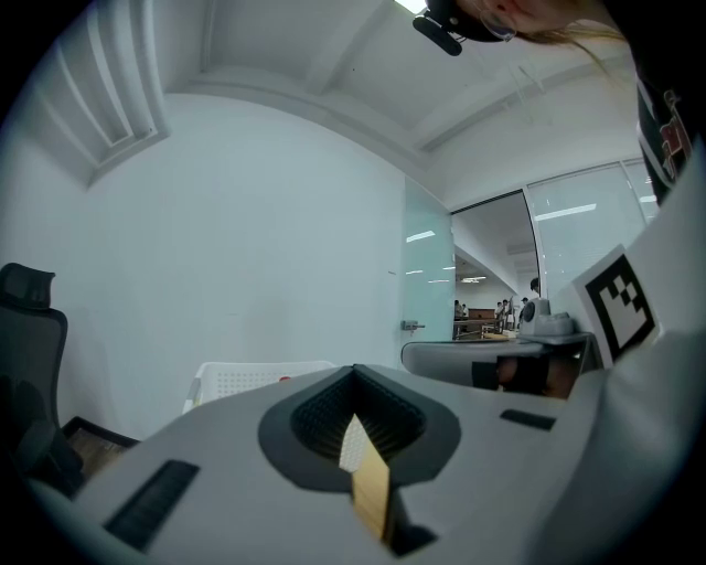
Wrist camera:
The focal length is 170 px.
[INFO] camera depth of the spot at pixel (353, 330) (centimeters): 109.9
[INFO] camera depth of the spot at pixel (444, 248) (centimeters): 163.0
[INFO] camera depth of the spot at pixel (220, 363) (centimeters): 32.5
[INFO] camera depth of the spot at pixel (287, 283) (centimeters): 89.7
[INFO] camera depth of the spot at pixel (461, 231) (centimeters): 242.0
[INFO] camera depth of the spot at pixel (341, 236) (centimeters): 108.3
